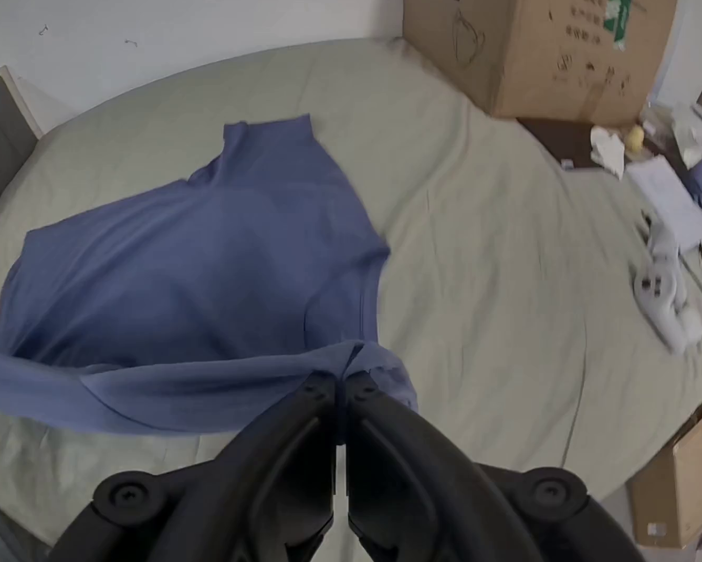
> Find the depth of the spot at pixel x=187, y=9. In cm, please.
56.4cm or so.
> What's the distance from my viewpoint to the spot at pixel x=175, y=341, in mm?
That's 273mm.
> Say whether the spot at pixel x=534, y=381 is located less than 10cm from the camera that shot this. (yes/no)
no
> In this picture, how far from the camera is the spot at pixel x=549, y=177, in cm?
Approximately 39.5cm.
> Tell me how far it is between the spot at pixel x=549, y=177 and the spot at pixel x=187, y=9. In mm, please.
Somewhere around 1083mm.
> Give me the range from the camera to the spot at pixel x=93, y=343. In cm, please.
Depth: 26.6cm.
